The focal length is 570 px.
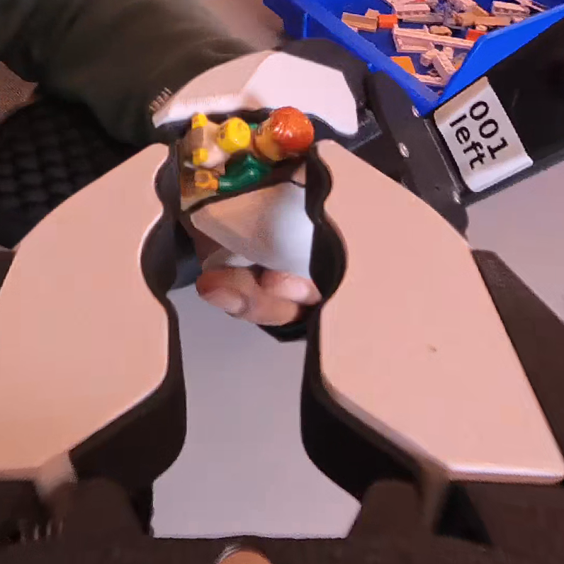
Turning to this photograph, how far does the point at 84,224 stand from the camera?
0.10m

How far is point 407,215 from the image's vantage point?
10.3cm

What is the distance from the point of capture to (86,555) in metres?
0.06

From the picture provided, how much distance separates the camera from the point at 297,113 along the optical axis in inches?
5.06

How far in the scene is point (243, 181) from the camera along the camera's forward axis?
13.4cm

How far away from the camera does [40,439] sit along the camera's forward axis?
68 millimetres

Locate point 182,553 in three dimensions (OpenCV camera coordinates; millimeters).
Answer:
(-9, 24, 56)

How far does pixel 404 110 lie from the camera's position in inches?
8.85

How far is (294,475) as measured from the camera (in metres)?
0.28

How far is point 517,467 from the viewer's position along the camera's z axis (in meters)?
0.07
